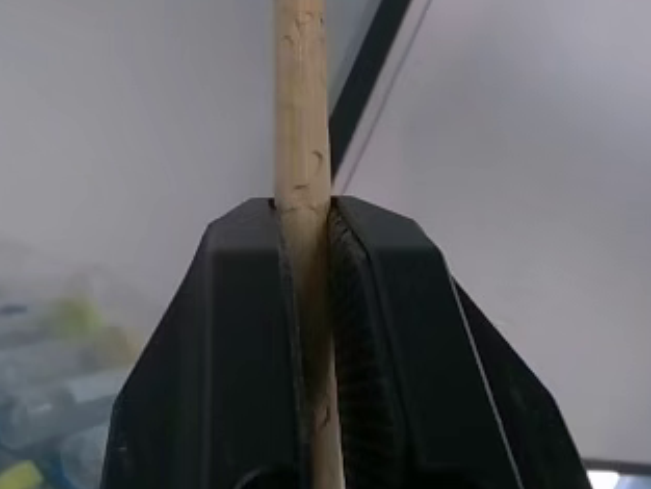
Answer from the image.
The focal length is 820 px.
distance camera to the spot at 383,392 (cm) ... 7
distance camera to the spot at 475,383 (cm) ... 7
distance camera to the spot at 313,186 (cm) ... 9
distance camera to the spot at 485,340 (cm) ... 7
distance camera to the spot at 265,265 (cm) ... 8
distance camera to the spot at 67,417 (cm) ... 41
